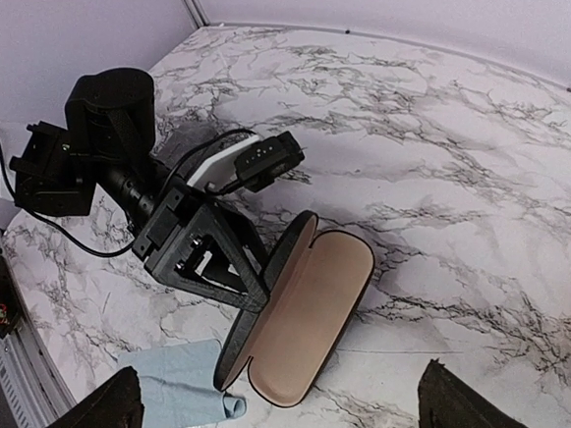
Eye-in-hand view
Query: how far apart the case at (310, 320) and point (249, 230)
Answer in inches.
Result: 3.7 in
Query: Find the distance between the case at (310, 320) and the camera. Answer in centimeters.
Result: I'd estimate 26.4 cm.
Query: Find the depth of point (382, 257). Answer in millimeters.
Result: Approximately 315 mm.
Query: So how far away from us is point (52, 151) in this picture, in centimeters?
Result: 25.3 cm, roughly.
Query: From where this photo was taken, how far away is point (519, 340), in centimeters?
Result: The depth is 23.3 cm.
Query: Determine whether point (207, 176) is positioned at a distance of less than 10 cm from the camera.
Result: No
